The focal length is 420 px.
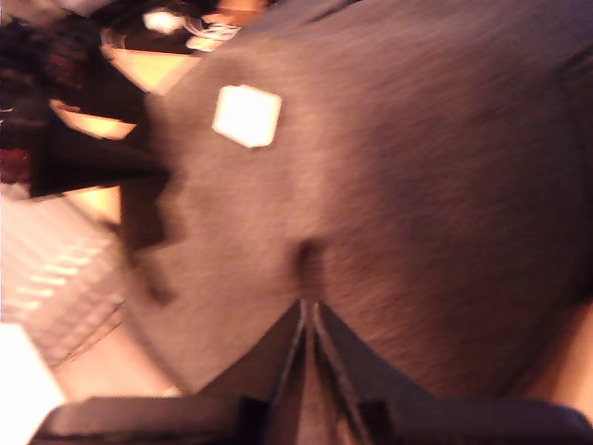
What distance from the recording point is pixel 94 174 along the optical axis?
24.8 centimetres

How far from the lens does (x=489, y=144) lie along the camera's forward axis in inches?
8.65

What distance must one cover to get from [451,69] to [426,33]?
28 mm

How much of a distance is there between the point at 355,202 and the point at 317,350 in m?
0.11

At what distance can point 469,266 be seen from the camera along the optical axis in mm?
208

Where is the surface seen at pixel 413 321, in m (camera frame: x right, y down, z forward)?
(0.053, 0.046, 0.199)

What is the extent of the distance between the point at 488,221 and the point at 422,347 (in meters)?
0.07

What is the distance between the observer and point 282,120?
22.3cm

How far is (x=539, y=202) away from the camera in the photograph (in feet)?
0.73

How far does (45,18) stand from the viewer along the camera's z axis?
0.835 feet

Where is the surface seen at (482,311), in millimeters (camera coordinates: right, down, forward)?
(89, 43, 208)

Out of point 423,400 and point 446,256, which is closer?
point 423,400

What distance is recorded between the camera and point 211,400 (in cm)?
5.7

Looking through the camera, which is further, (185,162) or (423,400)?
(185,162)

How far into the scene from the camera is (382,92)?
22.0cm

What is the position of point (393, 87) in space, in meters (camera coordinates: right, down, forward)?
(0.048, -0.072, 0.222)

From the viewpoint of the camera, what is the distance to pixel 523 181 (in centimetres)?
22.0

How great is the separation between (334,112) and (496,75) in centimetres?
9.2

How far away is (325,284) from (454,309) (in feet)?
0.21

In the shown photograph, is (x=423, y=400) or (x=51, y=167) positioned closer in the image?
(x=423, y=400)

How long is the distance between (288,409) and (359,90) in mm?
173
